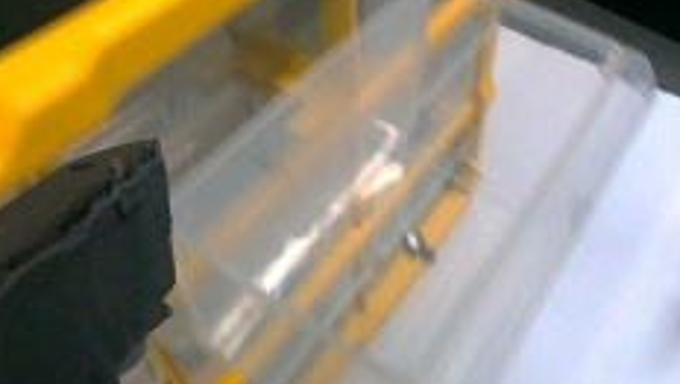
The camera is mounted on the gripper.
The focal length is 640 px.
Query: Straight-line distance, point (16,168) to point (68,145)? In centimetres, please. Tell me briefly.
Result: Going straight from point (16,168) to point (68,145) covers 1.2 cm.
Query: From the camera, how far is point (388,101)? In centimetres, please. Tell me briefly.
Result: The z-distance from the camera to point (388,101) is 22.3 cm.
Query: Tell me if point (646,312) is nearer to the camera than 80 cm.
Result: Yes
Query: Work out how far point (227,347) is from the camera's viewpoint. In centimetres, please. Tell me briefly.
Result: The camera is separated from point (227,347) by 18.3 cm.
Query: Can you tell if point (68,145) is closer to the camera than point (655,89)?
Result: Yes
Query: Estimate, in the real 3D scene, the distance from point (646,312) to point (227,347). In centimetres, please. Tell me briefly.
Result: Straight-line distance, point (646,312) to point (227,347): 35.4 cm.
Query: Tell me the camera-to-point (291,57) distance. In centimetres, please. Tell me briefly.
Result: The depth of point (291,57) is 27.8 cm.
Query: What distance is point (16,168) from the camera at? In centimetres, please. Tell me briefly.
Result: The depth of point (16,168) is 14.0 cm.
